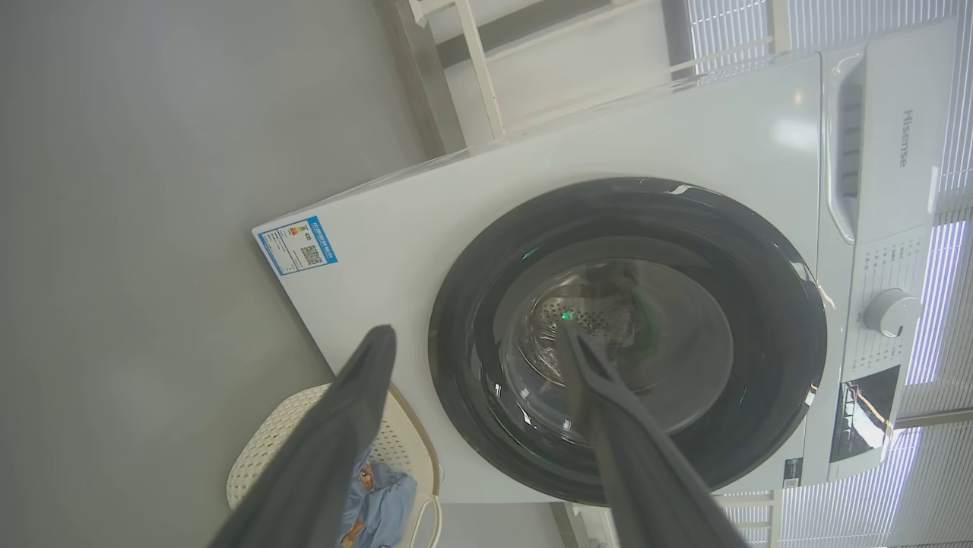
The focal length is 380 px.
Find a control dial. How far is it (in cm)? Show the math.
Position in the image: (890, 312)
Edge pixels: (884, 336), (900, 288)
Apparent span = √((900 − 884)² + (336 − 288)²) = 51 px
True span ≈ 5.8 cm
Distance = focal length × true span / apparent span = 380 × 5.8 / 51 = 43.2 cm
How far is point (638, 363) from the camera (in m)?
0.51
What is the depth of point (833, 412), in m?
0.48
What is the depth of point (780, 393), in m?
0.43
